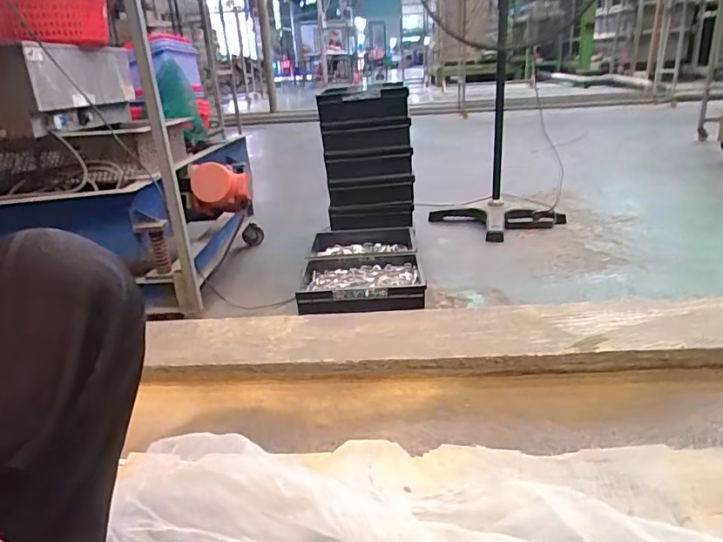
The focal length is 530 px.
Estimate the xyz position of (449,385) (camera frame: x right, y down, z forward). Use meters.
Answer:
(0.179, 0.233, 1.072)

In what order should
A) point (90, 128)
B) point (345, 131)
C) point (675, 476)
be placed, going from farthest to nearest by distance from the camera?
point (345, 131)
point (90, 128)
point (675, 476)

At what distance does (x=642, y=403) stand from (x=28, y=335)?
1010 mm

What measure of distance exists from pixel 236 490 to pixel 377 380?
57.8 centimetres

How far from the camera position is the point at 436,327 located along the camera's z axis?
119.4cm

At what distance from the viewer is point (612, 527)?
0.519 m

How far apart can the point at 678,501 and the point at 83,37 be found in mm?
1759

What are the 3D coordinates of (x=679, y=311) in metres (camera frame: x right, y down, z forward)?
(0.701, 0.089, 1.163)

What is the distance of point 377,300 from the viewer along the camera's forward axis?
1.327m

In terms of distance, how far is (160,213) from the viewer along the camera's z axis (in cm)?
145.4

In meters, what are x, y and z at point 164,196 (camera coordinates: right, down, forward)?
(-0.542, -0.204, 1.450)

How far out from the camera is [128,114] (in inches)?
71.21

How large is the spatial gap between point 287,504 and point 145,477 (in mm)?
171

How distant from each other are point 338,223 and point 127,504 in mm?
1647

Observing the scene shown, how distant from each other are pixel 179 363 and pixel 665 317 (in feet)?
3.472

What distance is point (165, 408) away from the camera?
42.81 inches

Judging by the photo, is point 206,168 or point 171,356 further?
point 206,168

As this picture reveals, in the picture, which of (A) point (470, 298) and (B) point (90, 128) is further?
(A) point (470, 298)

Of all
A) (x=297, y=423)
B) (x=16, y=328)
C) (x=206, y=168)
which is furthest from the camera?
(x=206, y=168)

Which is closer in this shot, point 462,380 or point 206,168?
point 462,380

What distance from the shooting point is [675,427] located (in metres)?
0.926

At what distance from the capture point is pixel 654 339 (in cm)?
110.7

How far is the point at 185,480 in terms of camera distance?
0.553 metres
